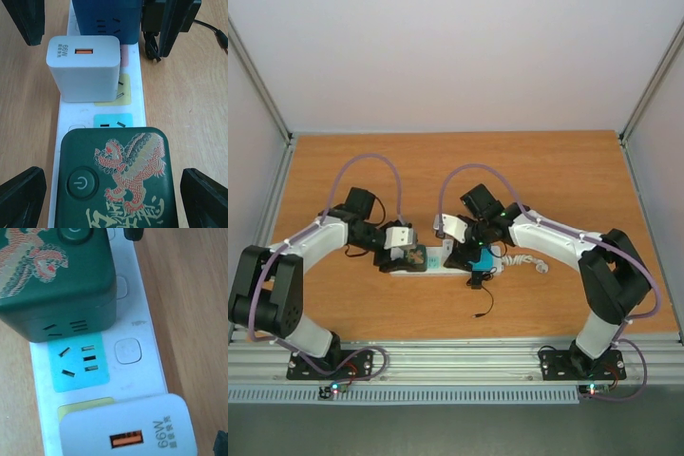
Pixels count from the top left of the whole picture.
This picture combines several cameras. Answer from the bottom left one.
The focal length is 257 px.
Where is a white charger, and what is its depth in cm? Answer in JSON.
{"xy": [128, 439], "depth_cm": 9.7}
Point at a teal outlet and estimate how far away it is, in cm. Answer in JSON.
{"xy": [79, 361], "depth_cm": 15.4}
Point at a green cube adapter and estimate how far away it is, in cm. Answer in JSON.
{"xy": [46, 260], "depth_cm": 10.2}
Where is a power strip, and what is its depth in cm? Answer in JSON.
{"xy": [144, 371], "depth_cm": 15.2}
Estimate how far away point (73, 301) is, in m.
0.105
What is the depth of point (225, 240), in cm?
19.9
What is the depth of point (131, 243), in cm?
16.8
